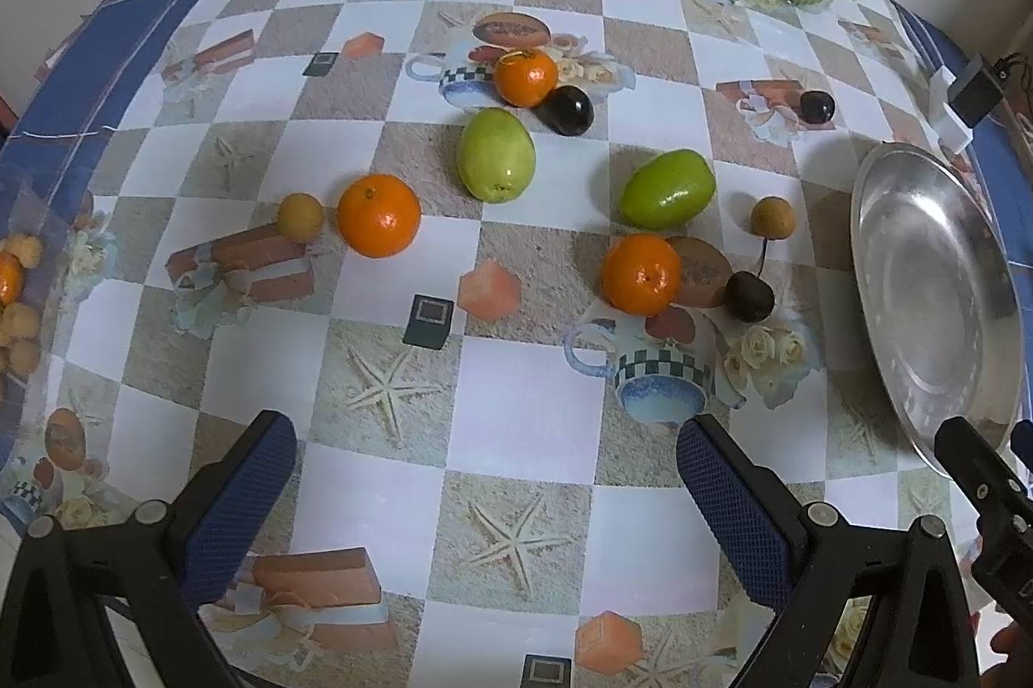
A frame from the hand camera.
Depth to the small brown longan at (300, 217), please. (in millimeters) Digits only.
219
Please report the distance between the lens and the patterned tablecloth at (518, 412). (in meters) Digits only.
0.200
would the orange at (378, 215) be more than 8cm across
Nope
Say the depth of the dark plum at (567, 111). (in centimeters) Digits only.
23.7
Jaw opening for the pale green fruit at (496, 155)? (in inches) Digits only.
1.5
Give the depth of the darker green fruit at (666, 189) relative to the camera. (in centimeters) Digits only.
20.6
